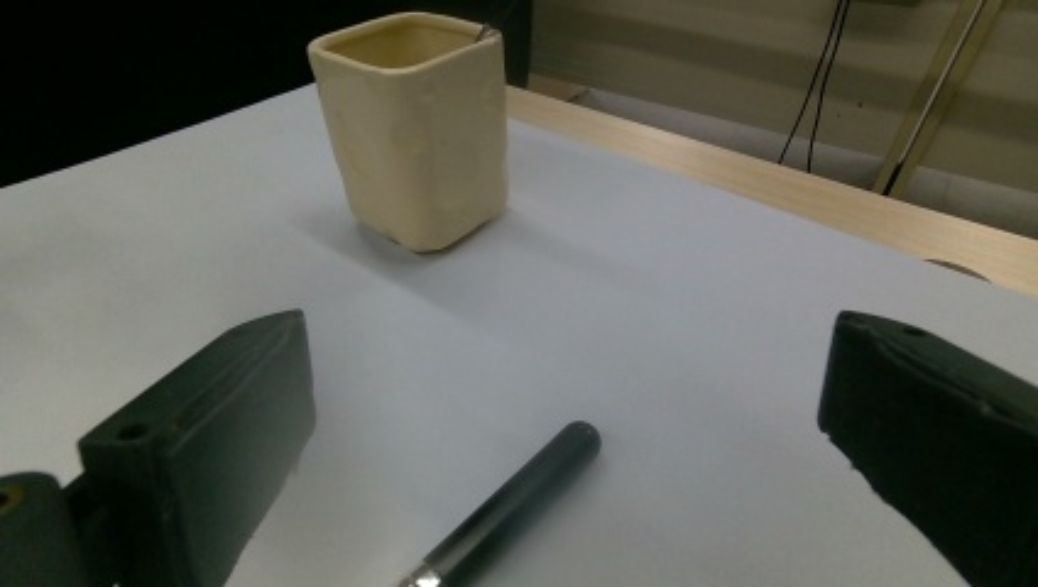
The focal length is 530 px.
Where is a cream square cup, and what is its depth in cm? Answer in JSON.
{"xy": [410, 79], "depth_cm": 23.9}
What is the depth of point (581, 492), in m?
0.20
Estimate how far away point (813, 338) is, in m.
0.25
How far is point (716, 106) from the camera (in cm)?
139.0
